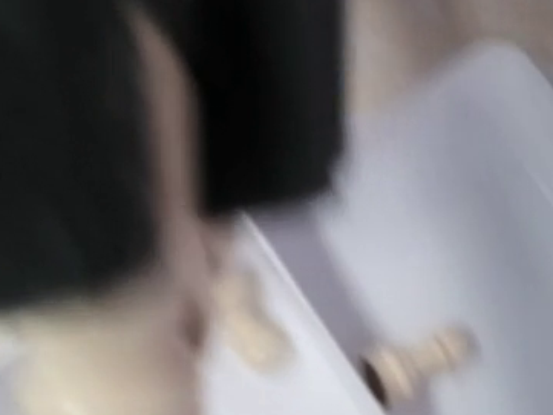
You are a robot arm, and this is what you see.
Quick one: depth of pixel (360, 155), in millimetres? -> 222 millimetres.
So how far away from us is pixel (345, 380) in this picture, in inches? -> 8.0 inches.
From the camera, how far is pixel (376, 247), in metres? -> 0.215 metres.
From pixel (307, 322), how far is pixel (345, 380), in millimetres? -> 19 millimetres.
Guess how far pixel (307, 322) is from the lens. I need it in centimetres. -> 20.8 centimetres.
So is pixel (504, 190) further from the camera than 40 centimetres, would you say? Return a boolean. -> False
